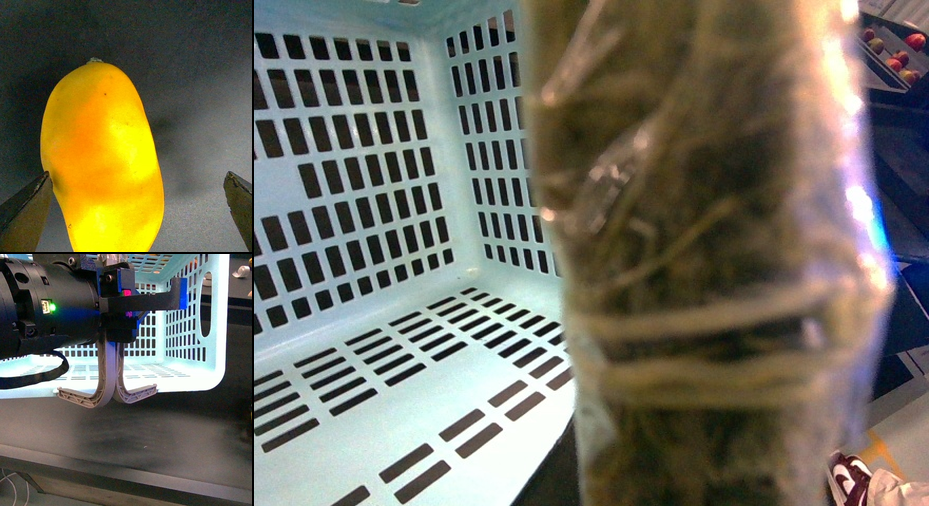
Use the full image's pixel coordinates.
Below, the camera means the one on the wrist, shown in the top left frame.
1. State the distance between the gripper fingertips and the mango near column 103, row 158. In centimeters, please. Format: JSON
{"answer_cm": 1.9}
